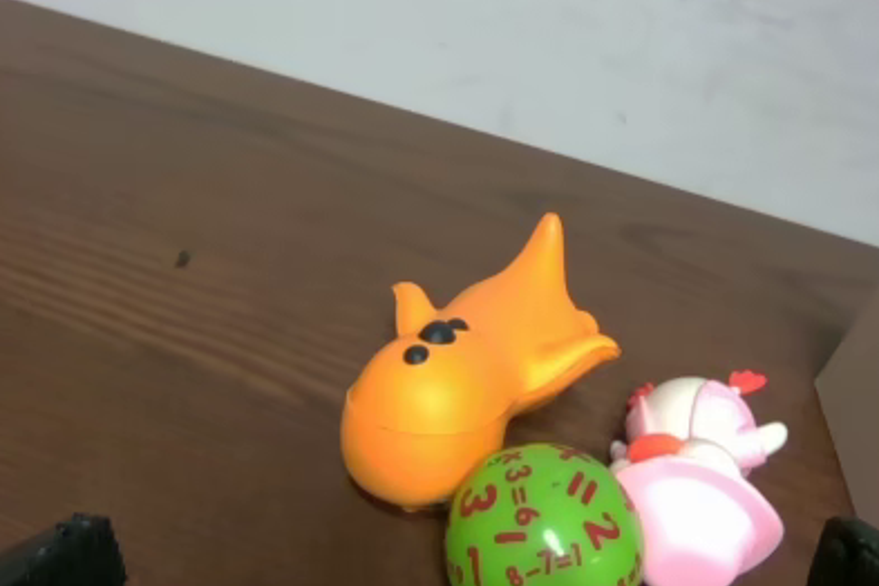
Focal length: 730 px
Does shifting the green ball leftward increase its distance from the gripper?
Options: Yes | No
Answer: No
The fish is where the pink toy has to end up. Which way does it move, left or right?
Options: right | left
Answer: left
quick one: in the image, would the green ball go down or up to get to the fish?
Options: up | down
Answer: up
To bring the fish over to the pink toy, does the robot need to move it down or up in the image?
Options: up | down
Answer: down
